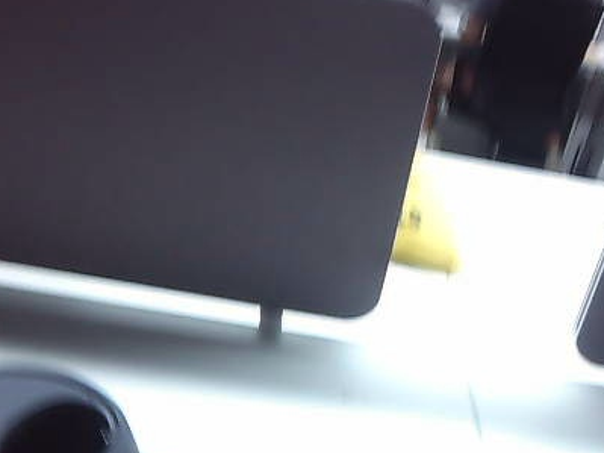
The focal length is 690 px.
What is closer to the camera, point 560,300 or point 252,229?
point 252,229

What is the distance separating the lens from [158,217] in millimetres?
645

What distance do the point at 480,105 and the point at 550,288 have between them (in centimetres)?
254.2

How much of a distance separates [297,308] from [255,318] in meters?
0.064

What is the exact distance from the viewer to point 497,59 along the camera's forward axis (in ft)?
10.357

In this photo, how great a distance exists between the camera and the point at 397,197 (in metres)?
0.616

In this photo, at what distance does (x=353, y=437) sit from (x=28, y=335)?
30.7cm

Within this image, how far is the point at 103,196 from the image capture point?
2.104ft

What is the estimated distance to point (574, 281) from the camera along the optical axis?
0.929 meters

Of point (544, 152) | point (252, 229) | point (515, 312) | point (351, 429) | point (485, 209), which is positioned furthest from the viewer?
point (544, 152)

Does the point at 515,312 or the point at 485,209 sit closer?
the point at 515,312

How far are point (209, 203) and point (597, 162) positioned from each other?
154.03 inches

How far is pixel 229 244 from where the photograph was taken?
651mm

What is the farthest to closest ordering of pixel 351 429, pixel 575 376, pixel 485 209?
pixel 485 209
pixel 575 376
pixel 351 429

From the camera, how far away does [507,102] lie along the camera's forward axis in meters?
3.233

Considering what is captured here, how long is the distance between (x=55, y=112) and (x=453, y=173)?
0.847 metres

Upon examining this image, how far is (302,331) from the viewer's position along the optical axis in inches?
27.89

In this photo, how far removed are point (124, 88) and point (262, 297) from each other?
0.226m

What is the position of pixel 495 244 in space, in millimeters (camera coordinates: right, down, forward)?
(287, 26, 1001)

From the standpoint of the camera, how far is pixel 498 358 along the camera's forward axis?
71.5 centimetres

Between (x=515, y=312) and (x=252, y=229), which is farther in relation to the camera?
(x=515, y=312)

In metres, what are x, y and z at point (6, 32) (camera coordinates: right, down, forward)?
(-0.236, -0.155, 0.589)

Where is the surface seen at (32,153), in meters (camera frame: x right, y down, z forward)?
(-0.234, -0.062, 0.630)
